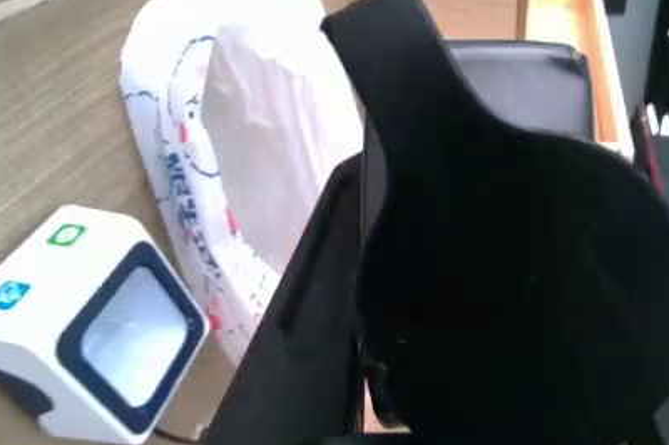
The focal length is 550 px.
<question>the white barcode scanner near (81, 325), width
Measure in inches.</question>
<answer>~4.9 in</answer>
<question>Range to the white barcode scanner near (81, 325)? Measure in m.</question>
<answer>~0.284 m</answer>
